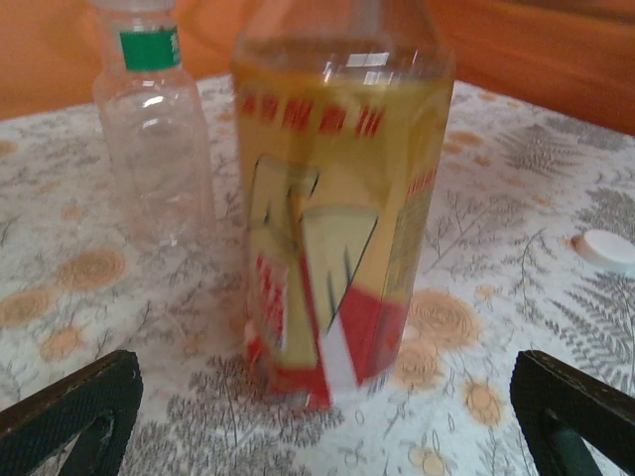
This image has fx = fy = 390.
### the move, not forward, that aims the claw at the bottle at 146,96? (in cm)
9.3 centimetres left / 4.8 centimetres up

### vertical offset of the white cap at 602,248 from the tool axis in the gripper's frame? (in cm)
6.5 centimetres down

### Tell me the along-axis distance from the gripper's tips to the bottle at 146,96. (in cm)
approx. 14.1 centimetres

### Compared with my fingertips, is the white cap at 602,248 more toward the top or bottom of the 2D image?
top

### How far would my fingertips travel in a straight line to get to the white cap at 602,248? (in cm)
approx. 29.1 centimetres

